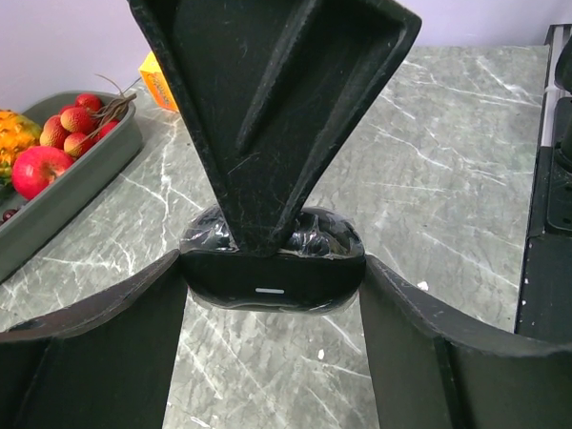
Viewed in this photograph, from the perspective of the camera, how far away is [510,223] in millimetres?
343

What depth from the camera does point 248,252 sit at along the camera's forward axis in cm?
12.3

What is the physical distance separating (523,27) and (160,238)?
600 millimetres

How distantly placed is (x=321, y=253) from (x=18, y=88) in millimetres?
717

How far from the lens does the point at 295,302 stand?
0.13 metres

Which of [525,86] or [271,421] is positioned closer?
[271,421]

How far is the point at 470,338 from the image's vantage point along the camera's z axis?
6.9 centimetres

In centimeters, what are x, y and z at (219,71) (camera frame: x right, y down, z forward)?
(-1.7, -3.6, 9.5)

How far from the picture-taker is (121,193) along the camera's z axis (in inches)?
20.45

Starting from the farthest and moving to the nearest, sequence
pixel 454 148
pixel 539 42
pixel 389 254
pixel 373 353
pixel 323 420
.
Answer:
1. pixel 539 42
2. pixel 454 148
3. pixel 389 254
4. pixel 323 420
5. pixel 373 353

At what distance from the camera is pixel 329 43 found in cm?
9.5

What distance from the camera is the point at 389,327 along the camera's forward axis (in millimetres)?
105

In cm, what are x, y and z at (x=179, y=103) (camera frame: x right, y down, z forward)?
(-2.7, -2.8, 9.5)

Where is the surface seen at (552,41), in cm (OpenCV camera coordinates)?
(37.6, -24.4, 51.8)

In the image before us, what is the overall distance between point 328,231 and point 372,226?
0.26 metres

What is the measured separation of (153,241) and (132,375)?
1.196 ft

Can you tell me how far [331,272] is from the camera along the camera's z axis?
0.416 feet

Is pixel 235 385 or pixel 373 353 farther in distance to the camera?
pixel 235 385

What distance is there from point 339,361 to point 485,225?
0.19 m

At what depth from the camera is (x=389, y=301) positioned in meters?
0.10

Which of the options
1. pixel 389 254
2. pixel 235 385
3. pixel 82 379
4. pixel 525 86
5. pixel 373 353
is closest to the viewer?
pixel 82 379

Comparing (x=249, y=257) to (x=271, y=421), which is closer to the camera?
(x=249, y=257)

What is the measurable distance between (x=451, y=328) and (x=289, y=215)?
5.5 cm
